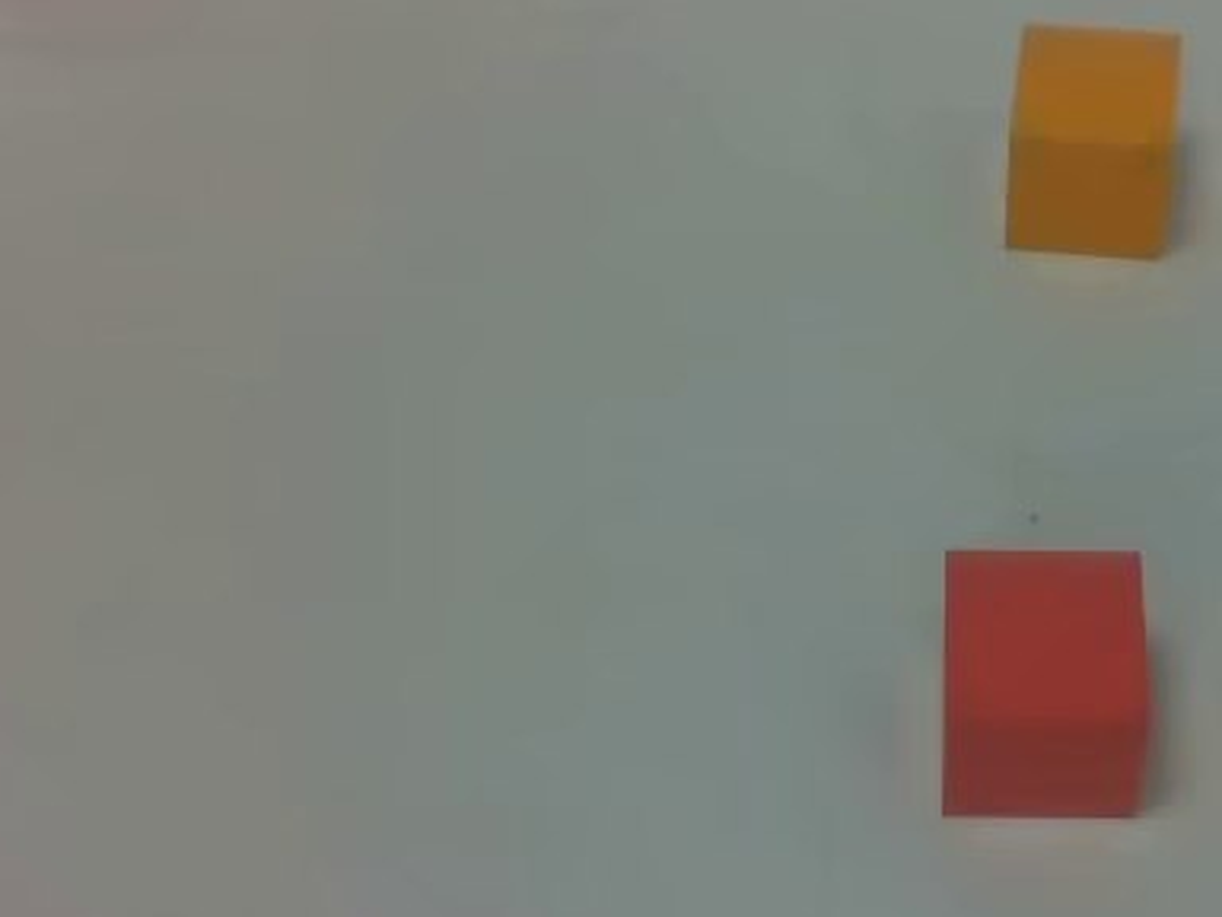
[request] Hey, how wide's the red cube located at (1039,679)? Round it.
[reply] Roughly 4 centimetres
